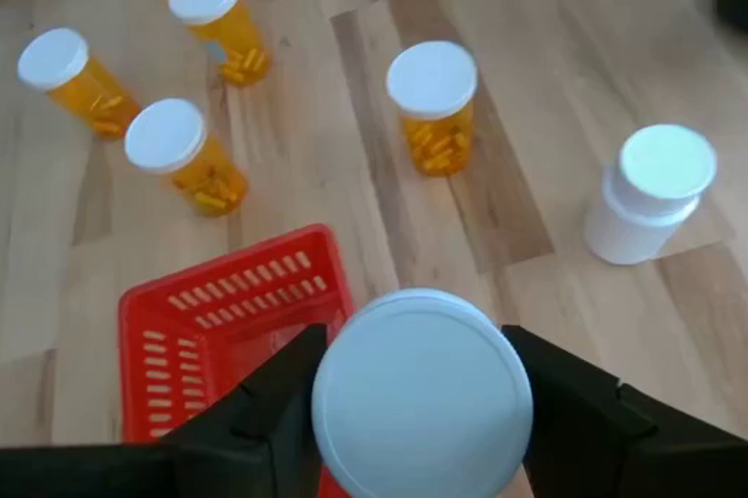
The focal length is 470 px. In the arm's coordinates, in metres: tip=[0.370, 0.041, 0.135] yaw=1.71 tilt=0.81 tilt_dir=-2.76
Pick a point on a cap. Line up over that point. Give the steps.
Cap: at (421, 399)
Where the gripper would land: (423, 341)
Gap right in the picture ≈ 0.004 m
Gap up in the picture ≈ -0.017 m
Picture right, in the arm's axes = (cos(yaw), sin(yaw)) = (cos(1.71), sin(1.71)) = (-0.139, 0.990)
Picture up, in the arm's axes = (-sin(yaw), cos(yaw)) = (-0.990, -0.139)
Move = gap right * picture right + gap up * picture up = 0.004 * (-0.139, 0.990) + (-0.017) * (-0.990, -0.139) = (0.016, 0.006) m
Target = tip + move = (0.370, 0.041) + (0.016, 0.006) = (0.386, 0.047) m
Distance to move = sqrt(0.016^2 + 0.006^2) = 0.017 m
Lined up before the move (within 0.02 m)? 0.017 < 0.02, so yes
